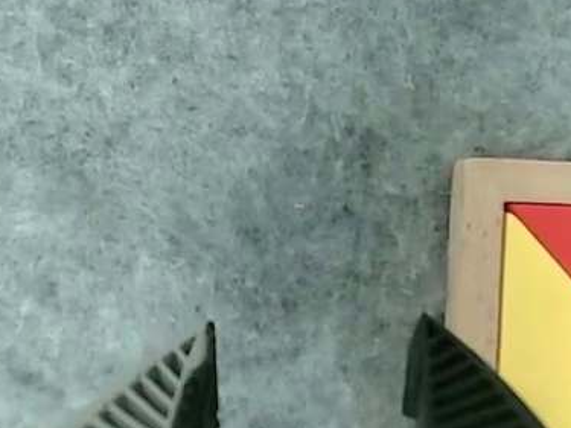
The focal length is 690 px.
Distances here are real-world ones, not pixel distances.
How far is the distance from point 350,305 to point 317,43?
58mm

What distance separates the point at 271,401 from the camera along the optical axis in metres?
0.149

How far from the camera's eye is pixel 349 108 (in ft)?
0.499

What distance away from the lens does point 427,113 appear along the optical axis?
15.3 centimetres

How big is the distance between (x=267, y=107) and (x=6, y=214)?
61mm

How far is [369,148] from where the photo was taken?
152 mm

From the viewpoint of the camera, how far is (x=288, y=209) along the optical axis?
15.1cm

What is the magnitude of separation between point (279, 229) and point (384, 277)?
0.026 meters

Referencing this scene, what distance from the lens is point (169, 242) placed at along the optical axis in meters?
0.150

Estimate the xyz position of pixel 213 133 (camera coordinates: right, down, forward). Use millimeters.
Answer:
(-16, -18, 151)

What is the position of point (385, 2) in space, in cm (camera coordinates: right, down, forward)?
(2.2, -4.6, 15.4)

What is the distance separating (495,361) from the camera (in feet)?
0.495

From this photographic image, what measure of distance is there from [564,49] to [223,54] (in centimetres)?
7.5

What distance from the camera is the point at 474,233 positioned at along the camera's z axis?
15.2 cm

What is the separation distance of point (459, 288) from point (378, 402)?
31 mm

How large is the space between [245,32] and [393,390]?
0.085 metres

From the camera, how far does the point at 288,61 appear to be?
152mm

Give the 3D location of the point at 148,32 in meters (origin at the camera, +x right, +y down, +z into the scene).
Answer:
(-0.030, -0.039, 0.152)
